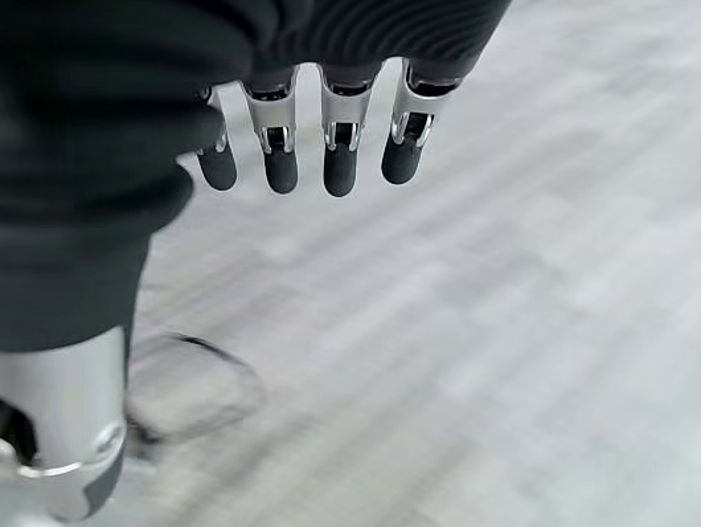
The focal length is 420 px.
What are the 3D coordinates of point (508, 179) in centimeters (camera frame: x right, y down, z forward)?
(29.8, -16.0, 85.4)

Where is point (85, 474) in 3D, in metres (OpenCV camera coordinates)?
(-0.058, 0.046, 0.084)

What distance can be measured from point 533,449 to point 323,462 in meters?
0.34

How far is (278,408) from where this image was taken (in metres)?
0.56

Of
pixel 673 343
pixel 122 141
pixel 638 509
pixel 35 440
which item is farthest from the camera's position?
pixel 673 343

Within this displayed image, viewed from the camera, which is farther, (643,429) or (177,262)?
(643,429)

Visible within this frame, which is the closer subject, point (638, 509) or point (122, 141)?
point (122, 141)

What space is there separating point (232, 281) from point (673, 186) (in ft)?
3.17

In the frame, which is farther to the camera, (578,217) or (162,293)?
(578,217)

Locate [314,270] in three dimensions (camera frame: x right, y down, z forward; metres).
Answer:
(-0.058, 0.011, 0.646)

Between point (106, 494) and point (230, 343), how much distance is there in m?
0.48

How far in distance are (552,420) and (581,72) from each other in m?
0.77

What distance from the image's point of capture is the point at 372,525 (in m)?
0.56

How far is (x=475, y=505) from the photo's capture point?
2.005 feet

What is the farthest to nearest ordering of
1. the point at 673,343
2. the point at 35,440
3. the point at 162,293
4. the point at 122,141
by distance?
1. the point at 673,343
2. the point at 162,293
3. the point at 35,440
4. the point at 122,141

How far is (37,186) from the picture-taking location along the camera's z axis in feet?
0.16

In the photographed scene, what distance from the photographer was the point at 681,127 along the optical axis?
106.1 centimetres

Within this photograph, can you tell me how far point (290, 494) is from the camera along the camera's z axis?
534mm

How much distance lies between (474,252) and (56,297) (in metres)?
0.75

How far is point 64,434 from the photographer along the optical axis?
0.245 feet

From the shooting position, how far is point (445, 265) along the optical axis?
2.415 feet

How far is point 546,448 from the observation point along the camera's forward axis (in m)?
0.68

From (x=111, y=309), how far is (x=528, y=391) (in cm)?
74.1
